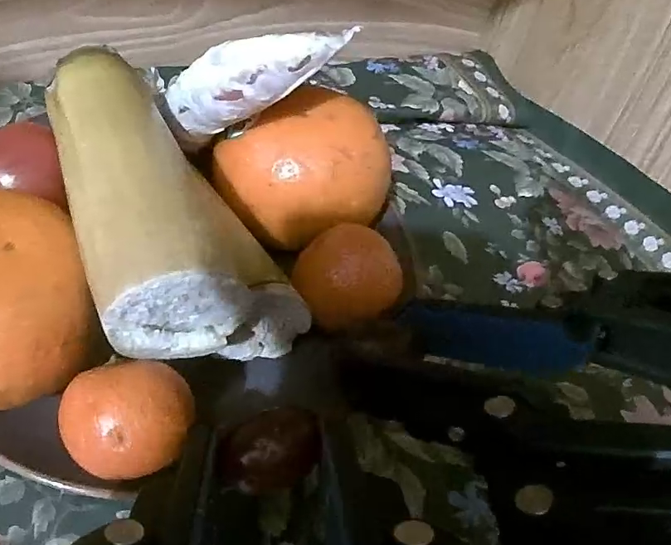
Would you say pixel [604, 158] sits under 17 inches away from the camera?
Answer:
yes
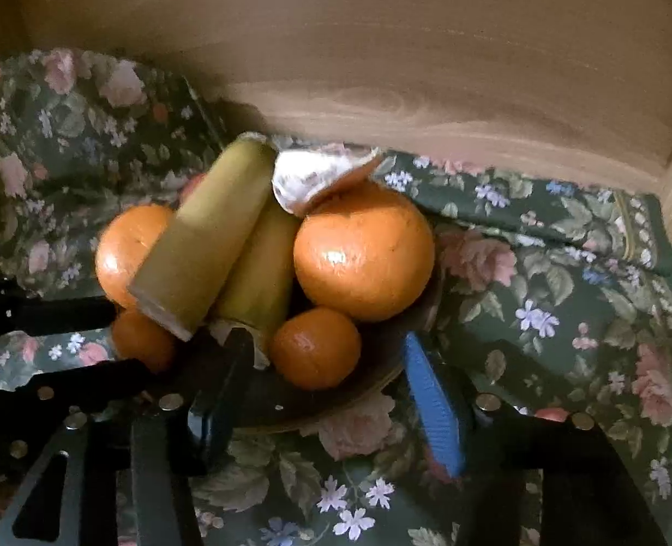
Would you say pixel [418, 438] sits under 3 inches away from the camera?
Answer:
no
